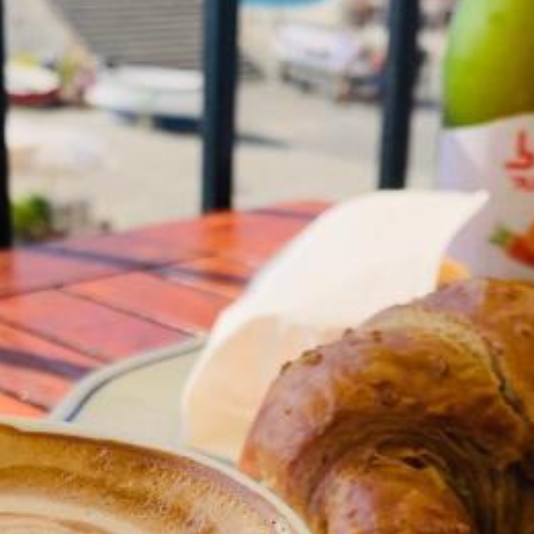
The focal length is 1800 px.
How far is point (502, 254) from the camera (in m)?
0.546
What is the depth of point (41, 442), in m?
0.317
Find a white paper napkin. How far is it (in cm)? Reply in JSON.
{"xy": [316, 301], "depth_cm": 46.7}
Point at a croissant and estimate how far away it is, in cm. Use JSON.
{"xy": [528, 465], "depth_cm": 38.0}
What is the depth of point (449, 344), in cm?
38.8
